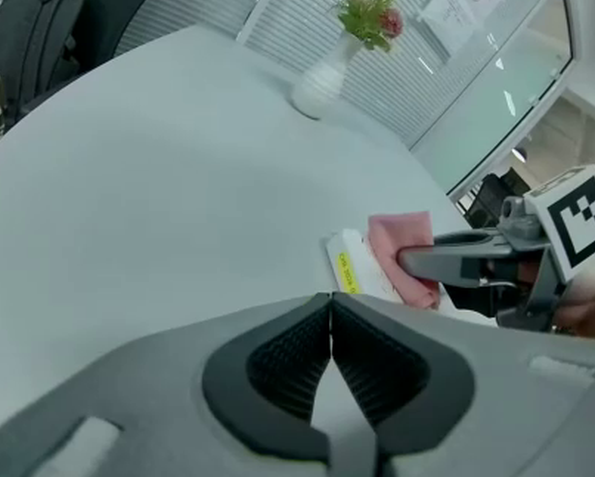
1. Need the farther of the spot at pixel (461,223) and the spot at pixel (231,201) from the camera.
the spot at pixel (461,223)
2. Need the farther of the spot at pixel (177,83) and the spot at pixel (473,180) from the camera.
the spot at pixel (473,180)
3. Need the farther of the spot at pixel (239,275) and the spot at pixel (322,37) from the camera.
the spot at pixel (322,37)
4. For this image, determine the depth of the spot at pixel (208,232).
17.2 centimetres
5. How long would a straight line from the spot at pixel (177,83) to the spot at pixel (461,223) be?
79.4 centimetres
